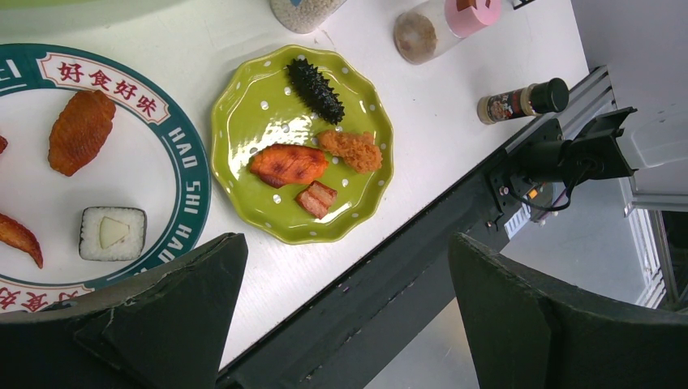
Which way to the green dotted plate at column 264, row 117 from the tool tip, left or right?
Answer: Left, I think.
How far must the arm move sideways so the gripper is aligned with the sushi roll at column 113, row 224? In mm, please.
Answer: Just about 177 millimeters left.
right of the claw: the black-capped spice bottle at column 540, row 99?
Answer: Yes
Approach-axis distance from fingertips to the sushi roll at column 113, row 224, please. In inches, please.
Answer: The sushi roll at column 113, row 224 is 2.8 inches ahead.
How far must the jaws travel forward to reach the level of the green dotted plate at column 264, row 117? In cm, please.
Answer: I'd say 19.4 centimeters.
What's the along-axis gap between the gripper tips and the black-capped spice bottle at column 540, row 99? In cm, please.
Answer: 28.0 centimeters more.
